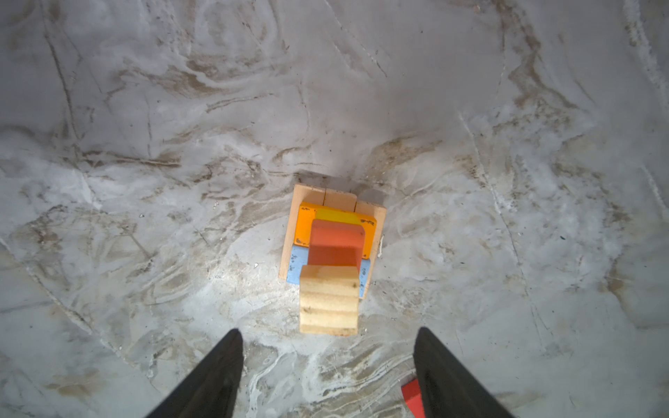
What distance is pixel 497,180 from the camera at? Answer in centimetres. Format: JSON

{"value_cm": 19.4}

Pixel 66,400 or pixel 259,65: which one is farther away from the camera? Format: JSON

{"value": "pixel 66,400"}

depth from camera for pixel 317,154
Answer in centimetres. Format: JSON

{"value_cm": 19.0}

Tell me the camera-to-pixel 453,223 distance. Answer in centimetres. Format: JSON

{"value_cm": 20.1}

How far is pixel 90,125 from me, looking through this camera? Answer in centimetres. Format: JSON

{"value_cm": 18.6}

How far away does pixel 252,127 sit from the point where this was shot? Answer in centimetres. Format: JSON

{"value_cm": 18.6}

